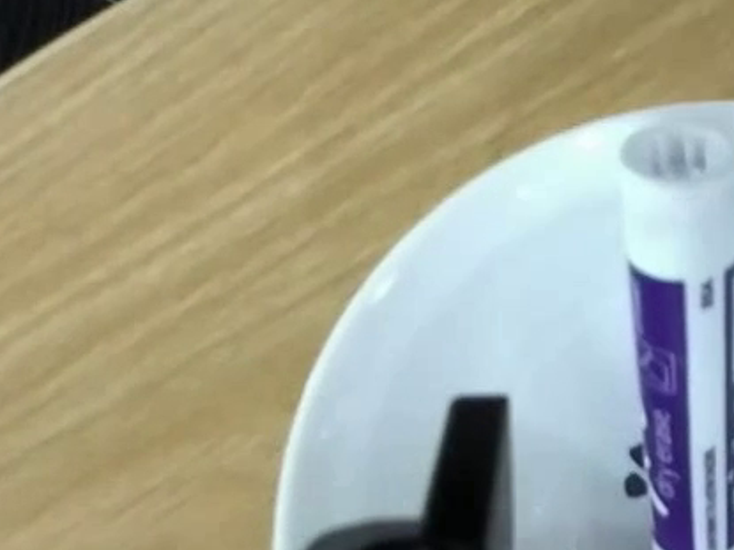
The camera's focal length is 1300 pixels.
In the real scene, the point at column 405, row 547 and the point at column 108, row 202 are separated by 19 cm, point to point.
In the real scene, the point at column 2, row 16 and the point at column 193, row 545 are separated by 85 cm, point to point.
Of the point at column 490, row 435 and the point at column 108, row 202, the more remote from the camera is the point at column 108, row 202.
